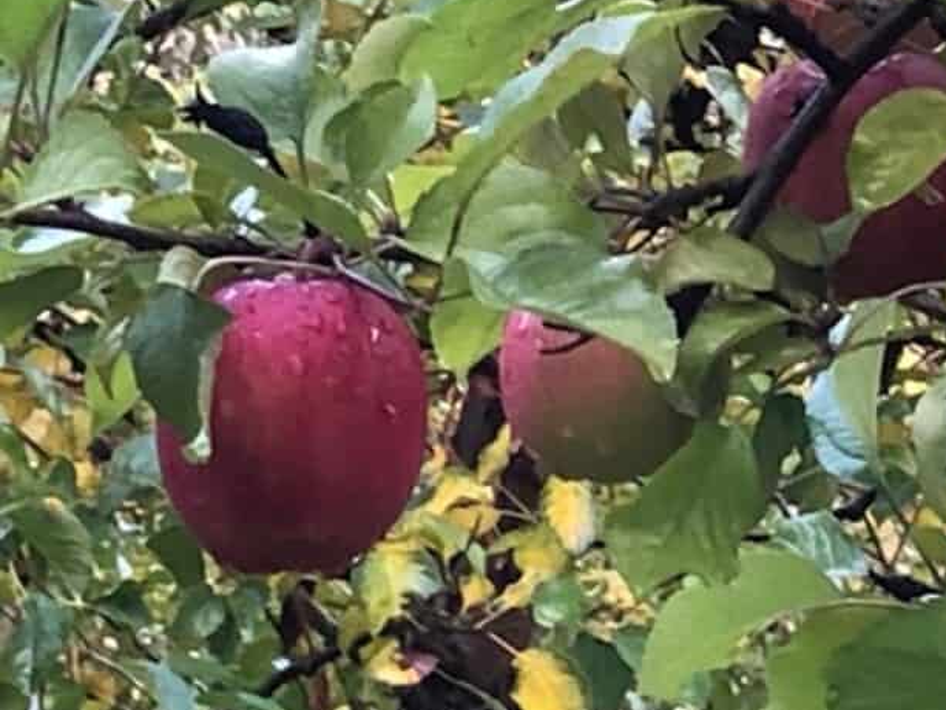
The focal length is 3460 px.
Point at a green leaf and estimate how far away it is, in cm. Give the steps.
Location: (536, 108)
Endpoints: (406, 238), (707, 6)
Span in pixels = √((707 - 406)² + (238 - 6)²) = 380 px
Actual span ≈ 9.9 cm
Distance = focal length × actual span / span in pixels = 3460 × 9.9 / 380 = 90.1 cm
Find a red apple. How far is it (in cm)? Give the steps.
Location: (304, 428)
Endpoints: (253, 570), (354, 286)
Span in pixels = √((354 - 253)² + (570 - 286)²) = 301 px
Actual span ≈ 8.4 cm
Distance = focal length × actual span / span in pixels = 3460 × 8.4 / 301 = 96.6 cm
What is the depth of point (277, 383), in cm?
94.2
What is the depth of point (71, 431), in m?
1.87
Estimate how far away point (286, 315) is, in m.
0.94
